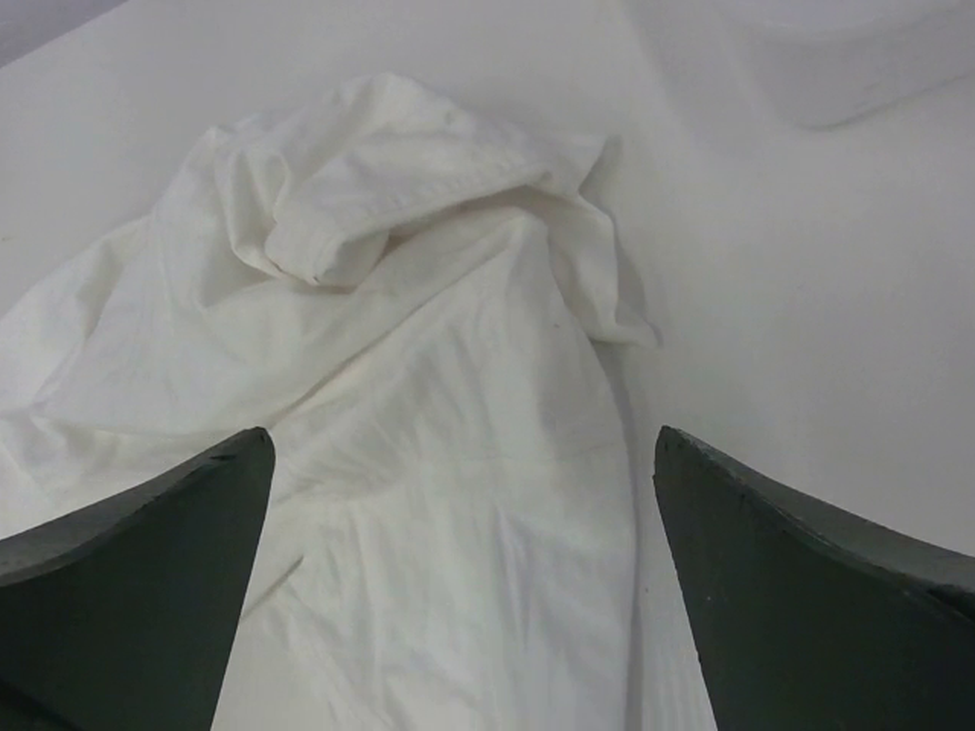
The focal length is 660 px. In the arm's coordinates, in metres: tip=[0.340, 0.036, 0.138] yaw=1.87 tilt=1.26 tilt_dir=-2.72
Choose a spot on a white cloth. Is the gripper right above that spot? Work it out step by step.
White cloth: at (351, 296)
Spot straight below the gripper: (578, 512)
Gap right in the image ≈ -0.095 m
Gap up in the image ≈ 0.102 m
Image right, in the arm's axes = (cos(yaw), sin(yaw)) = (cos(1.87), sin(1.87)) = (-0.295, 0.956)
Image up, in the arm's axes = (-sin(yaw), cos(yaw)) = (-0.956, -0.295)
Move = gap right * image right + gap up * image up = -0.095 * (-0.295, 0.956) + 0.102 * (-0.956, -0.295) = (-0.069, -0.121) m
Target = tip + move = (0.340, 0.036) + (-0.069, -0.121) = (0.271, -0.085) m
Distance to move = sqrt((-0.069)^2 + (-0.121)^2) = 0.139 m
Lined up (within 0.02 m)? 0.139 >= 0.02, so no
